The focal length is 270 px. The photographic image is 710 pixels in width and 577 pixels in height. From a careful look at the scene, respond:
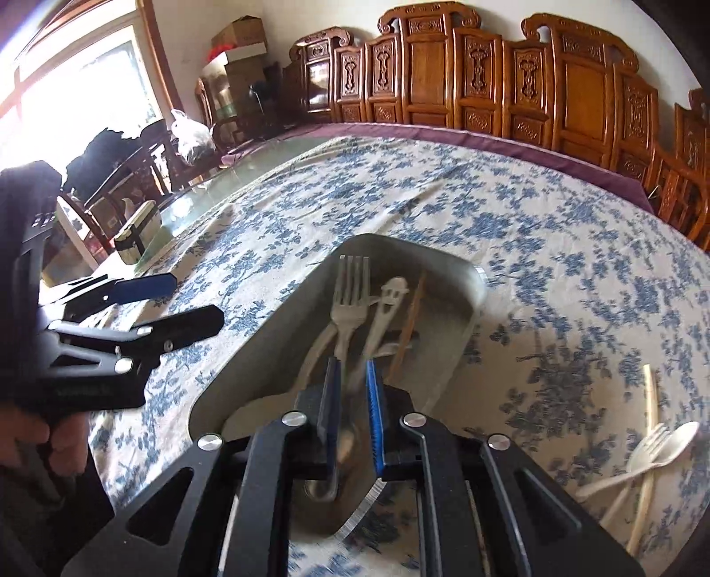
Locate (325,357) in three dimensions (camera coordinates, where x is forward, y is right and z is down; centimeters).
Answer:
(19.4, -2.0, 4.2)

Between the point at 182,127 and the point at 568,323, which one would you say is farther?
the point at 182,127

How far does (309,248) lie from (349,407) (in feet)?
0.669

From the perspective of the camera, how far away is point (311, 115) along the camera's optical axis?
1423 mm

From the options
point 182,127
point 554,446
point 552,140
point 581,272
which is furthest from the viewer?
point 182,127

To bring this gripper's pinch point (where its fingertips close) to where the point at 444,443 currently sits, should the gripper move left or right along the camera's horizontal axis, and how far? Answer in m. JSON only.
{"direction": "right", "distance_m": 0.025}

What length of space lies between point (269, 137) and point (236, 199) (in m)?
1.174

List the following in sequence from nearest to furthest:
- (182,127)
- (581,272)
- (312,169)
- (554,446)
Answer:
(554,446) < (581,272) < (312,169) < (182,127)

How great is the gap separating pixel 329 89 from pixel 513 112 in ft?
3.403

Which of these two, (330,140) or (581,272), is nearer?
(581,272)

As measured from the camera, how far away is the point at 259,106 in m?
1.298

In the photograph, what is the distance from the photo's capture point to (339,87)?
120.4cm

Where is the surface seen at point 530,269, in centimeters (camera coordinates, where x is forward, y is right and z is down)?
(23.9, 18.2, -3.1)

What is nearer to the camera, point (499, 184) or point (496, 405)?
point (496, 405)

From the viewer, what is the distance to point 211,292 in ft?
1.003

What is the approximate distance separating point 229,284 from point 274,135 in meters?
1.488

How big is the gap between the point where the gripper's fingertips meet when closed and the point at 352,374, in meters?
0.064

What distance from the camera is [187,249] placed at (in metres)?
0.372

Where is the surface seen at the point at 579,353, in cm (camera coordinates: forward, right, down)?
(16.9, 19.1, 4.5)

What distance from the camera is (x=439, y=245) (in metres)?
0.283

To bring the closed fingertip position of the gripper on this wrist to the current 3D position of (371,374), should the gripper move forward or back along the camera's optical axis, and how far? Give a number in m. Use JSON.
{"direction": "back", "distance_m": 0.019}

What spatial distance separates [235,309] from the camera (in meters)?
0.277

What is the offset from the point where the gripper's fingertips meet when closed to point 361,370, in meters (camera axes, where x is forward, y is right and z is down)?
(0.061, 0.005, 0.014)

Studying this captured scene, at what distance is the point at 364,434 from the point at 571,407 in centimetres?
15.7

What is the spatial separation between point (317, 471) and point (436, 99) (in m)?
1.348

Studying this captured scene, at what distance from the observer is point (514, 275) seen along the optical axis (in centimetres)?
23.8

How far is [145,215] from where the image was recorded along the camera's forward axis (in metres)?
0.462
